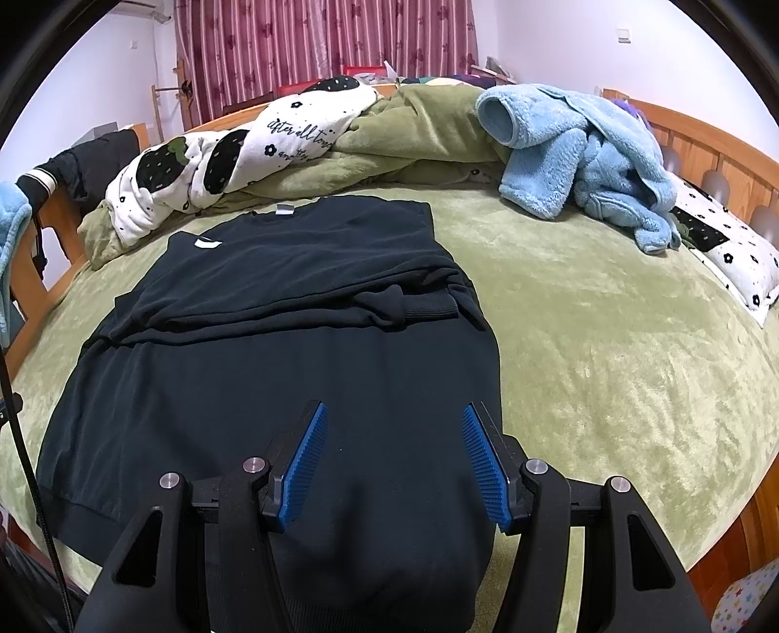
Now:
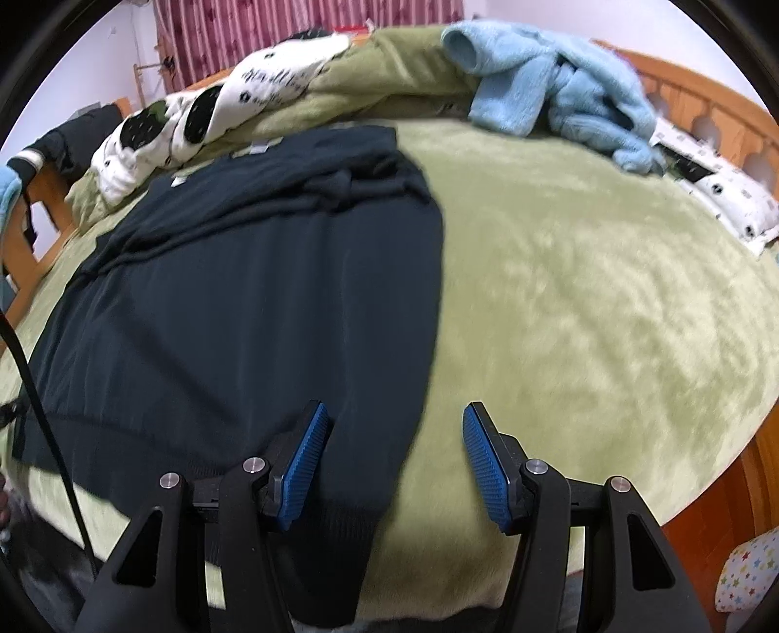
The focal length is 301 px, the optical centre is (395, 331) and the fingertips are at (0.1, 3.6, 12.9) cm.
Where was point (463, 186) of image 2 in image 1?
[506, 295]
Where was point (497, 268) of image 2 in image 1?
[547, 410]
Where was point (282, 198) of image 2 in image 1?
[330, 308]
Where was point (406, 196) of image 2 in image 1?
[460, 318]
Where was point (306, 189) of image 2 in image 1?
[355, 301]
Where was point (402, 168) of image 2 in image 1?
[454, 281]
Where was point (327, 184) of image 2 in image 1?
[380, 301]
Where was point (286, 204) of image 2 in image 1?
[334, 315]
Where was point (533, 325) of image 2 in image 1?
[574, 471]
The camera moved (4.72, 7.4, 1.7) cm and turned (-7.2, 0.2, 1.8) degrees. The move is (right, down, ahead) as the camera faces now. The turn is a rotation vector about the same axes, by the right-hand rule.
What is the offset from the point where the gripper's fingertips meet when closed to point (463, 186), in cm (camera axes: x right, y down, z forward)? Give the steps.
In image 1: (506, 295)
Lens distortion: too large to triangulate
Estimated depth ≈ 28.0 cm
Right of the camera ≈ 7.0 cm
Down from the camera ≈ -15.1 cm
From the fingertips = (right, down, depth) - fingertips = (7.0, -15.1, 28.0) - (0.1, 3.6, 12.9) = (6.9, -18.7, 15.1) cm
Between the fingers? no
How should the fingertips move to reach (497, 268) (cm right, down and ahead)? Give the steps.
In image 1: (547, 410)
Lens distortion: too large to triangulate
Estimated depth ≈ 19.3 cm
Right of the camera ≈ 6.9 cm
Down from the camera ≈ -4.3 cm
From the fingertips = (right, down, depth) - fingertips = (6.9, -4.3, 19.3) - (0.1, 3.6, 12.9) = (6.8, -7.9, 6.4) cm
Between the fingers? no
